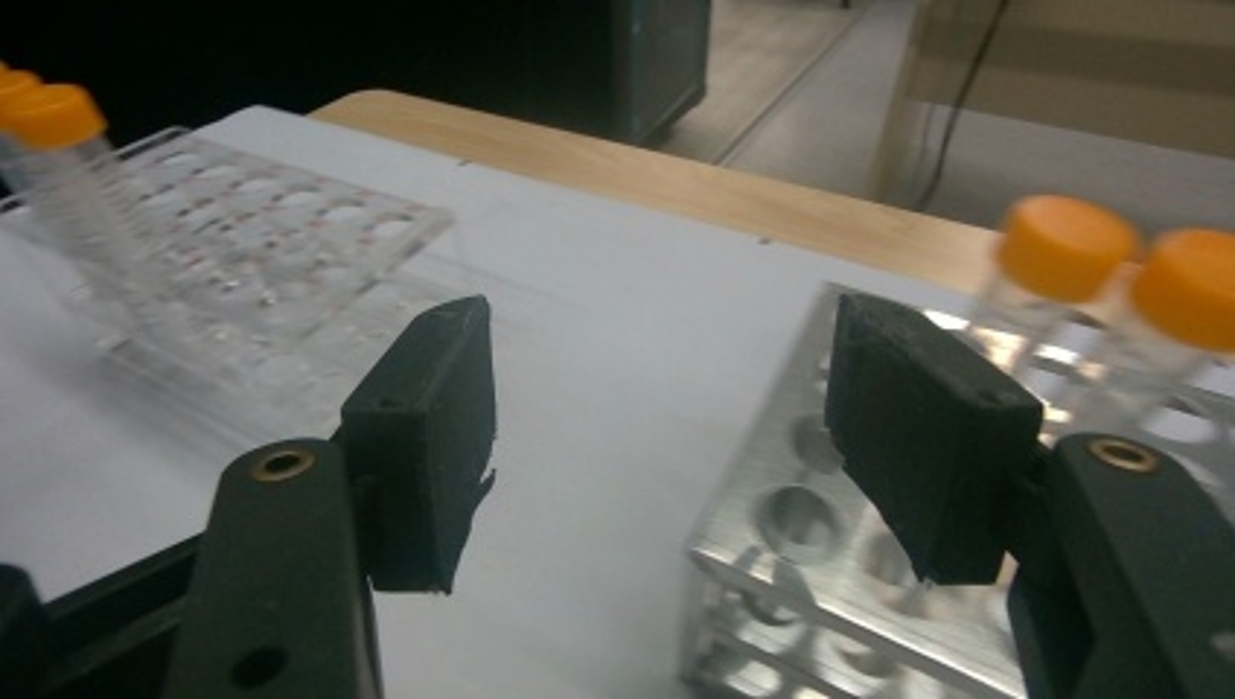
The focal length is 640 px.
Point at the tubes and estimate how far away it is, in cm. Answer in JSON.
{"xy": [1070, 249], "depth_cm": 11.1}
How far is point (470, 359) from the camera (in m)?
0.090
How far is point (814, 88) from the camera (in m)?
2.221
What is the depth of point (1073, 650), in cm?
6.2
